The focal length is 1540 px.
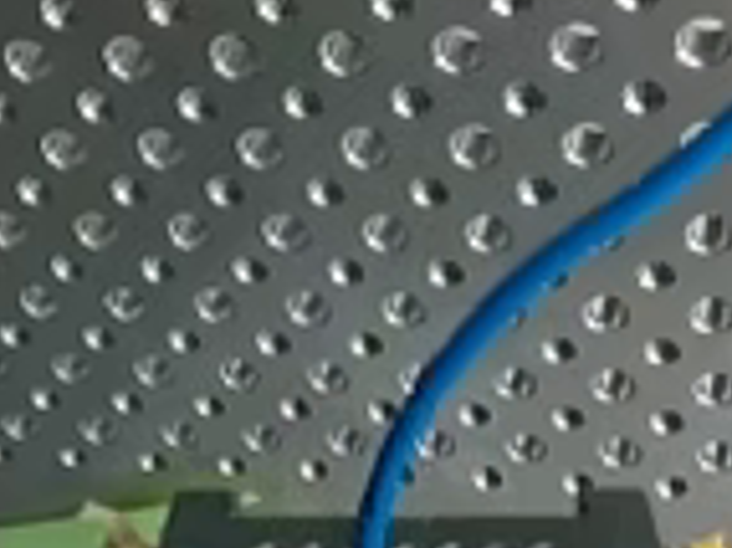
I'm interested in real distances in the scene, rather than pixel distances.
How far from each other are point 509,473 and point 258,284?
72 mm

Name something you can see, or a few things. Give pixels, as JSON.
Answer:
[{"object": "blue cable", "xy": [724, 120]}]

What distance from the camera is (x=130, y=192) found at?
1.018 feet

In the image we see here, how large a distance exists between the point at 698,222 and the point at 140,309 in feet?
0.395

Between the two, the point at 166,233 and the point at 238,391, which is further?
the point at 238,391

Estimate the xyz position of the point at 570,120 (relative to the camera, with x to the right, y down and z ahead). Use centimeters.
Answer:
(3.6, -2.7, 27.0)

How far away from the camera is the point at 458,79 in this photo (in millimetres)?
269

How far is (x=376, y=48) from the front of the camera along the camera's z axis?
0.269m

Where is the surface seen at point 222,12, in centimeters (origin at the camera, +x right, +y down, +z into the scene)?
(-2.5, -4.5, 27.1)

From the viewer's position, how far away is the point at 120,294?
1.084 feet

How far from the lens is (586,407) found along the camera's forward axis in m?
0.317

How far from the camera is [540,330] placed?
30.6 cm

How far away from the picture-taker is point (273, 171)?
11.55 inches

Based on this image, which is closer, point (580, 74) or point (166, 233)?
point (580, 74)

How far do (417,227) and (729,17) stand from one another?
0.241 feet

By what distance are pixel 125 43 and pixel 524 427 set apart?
0.116 m

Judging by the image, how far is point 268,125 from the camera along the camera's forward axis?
28.6cm

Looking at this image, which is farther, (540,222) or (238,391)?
(238,391)
